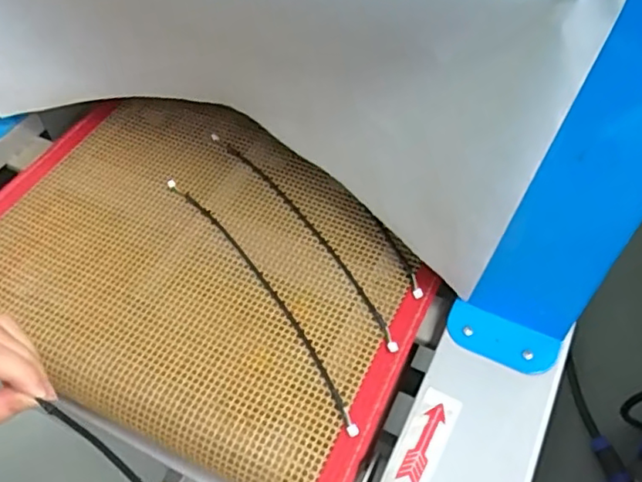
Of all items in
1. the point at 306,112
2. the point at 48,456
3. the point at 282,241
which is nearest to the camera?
the point at 306,112

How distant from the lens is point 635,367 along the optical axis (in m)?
1.195

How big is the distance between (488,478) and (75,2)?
0.436 meters

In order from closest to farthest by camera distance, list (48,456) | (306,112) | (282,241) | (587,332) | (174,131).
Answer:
(306,112), (282,241), (174,131), (48,456), (587,332)

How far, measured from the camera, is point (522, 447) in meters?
0.375

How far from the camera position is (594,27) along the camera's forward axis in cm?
24.2

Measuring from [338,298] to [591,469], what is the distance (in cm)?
74.0

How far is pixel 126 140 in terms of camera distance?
0.568 meters

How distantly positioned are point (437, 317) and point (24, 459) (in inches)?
34.81

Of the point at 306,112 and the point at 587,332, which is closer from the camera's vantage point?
the point at 306,112

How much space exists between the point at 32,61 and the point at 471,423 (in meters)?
0.468

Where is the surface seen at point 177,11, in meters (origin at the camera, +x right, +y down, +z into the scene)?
(-0.100, -0.160, 0.413)

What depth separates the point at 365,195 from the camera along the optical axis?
45.7 cm

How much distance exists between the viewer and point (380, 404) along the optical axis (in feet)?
1.324

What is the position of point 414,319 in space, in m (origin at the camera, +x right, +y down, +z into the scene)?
(0.070, 0.059, 0.443)

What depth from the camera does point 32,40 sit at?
1.643ft

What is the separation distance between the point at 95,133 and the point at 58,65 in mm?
78

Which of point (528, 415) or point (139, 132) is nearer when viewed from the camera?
point (528, 415)

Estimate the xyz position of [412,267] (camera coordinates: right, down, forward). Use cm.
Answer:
(7.4, 2.1, 47.5)

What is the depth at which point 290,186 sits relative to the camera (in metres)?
0.537

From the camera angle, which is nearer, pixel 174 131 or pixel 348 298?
pixel 348 298

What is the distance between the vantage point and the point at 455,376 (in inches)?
16.03

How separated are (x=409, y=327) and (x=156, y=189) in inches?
10.31
